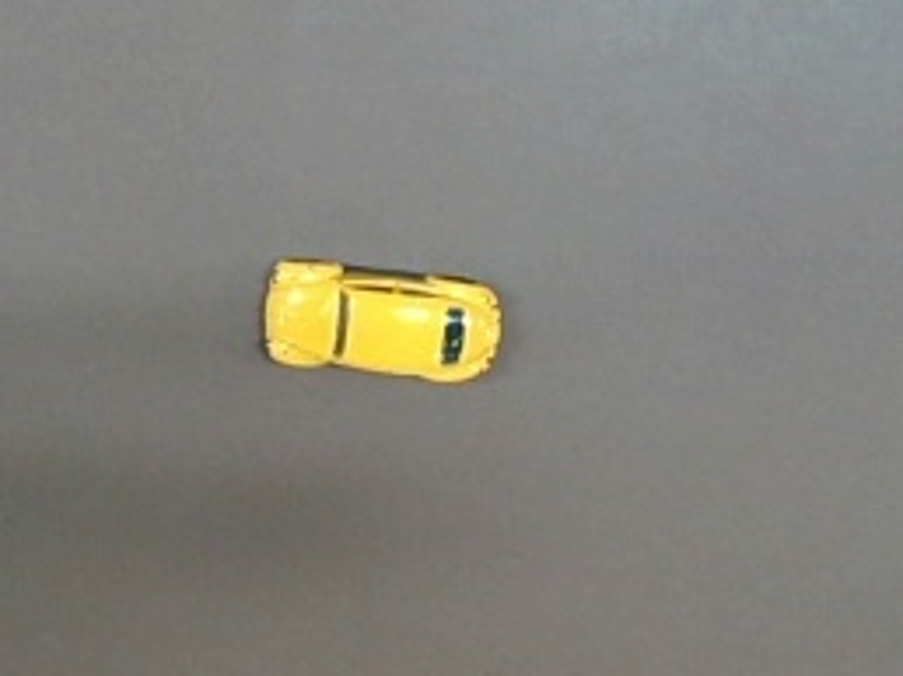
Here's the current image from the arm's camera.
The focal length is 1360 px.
To pick up the yellow beetle car, how wide is it across, in meters? About 0.045 meters.
Looking at this picture, how long is the yellow beetle car, in meters? About 0.103 meters.
